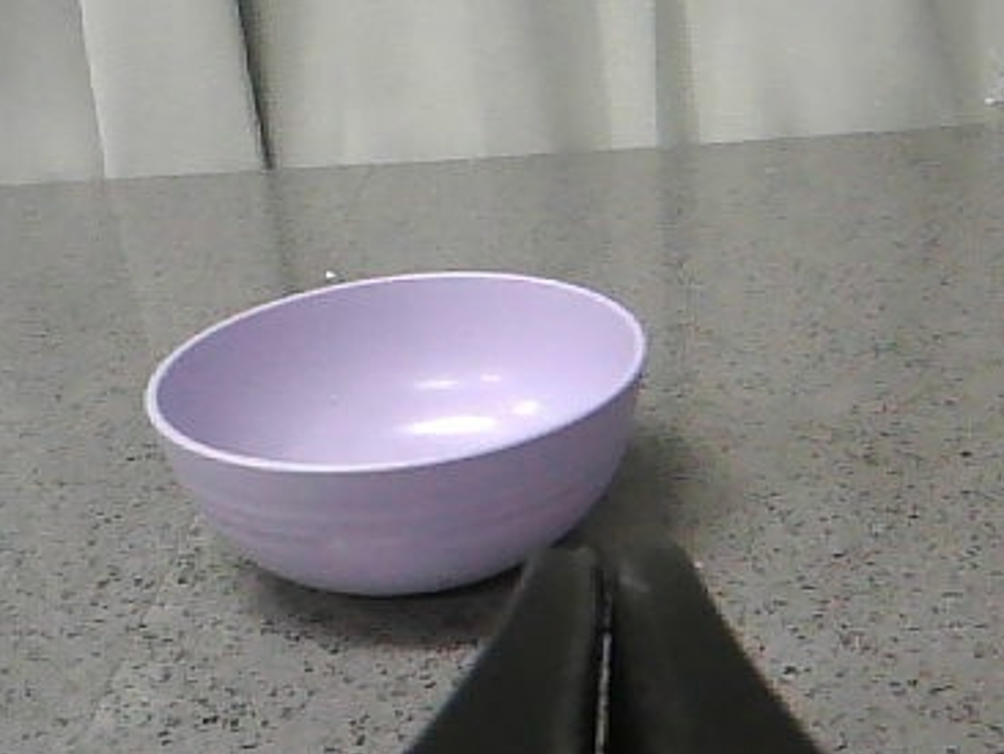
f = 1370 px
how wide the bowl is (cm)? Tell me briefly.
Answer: About 11.4 cm across.
